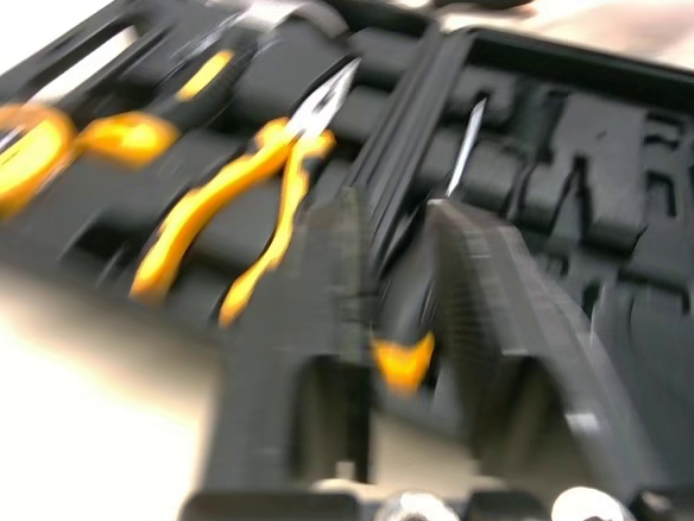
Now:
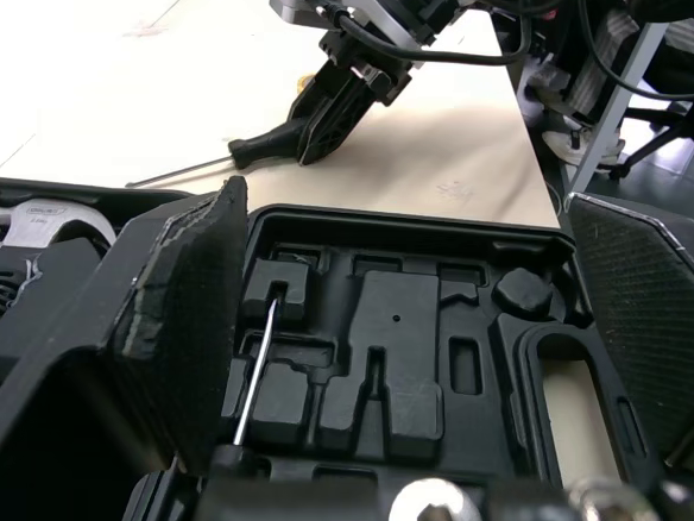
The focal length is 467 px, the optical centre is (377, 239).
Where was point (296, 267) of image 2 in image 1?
[503, 78]
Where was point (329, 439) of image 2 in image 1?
[533, 211]
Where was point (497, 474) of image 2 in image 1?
[690, 279]
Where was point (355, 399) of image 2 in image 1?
[560, 186]
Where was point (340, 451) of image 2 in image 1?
[541, 225]
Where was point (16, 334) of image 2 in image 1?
[264, 78]
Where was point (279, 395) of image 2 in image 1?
[490, 167]
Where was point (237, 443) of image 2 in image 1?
[449, 194]
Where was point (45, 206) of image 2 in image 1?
out of view
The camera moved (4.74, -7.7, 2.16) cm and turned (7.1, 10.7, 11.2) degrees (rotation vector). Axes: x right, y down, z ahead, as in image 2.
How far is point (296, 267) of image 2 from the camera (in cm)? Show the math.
In image 1: (503, 78)
Lens distortion: small
With the camera's turn undone = (503, 78) rotated by (-7.1, -10.7, -11.2) degrees = (385, 132)
Shift in y = 132 − 267 = -135 px
Pixels from centre = 132 − 239 = -107 px
Depth = (focal length × move down − pixels from centre × move ahead) / shift = (467 × (-7.7) − (-107) × 2.16) / (-135) = (-3595.9 − (-231.12)) / (-135) = -3364.78 / (-135) = 24.9 cm
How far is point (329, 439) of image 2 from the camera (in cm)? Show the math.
In image 1: (533, 211)
Lens distortion: small
With the camera's turn undone = (533, 211) rotated by (-7.1, -10.7, -11.2) degrees = (438, 249)
Shift in y = 249 − 439 = -190 px
Pixels from centre = 249 − 239 = 10 px
Depth = (focal length × move down − pixels from centre × move ahead) / shift = (467 × (-7.7) − 10 × 2.16) / (-190) = (-3595.9 − 21.6) / (-190) = -3617.5 / (-190) = 19.0 cm
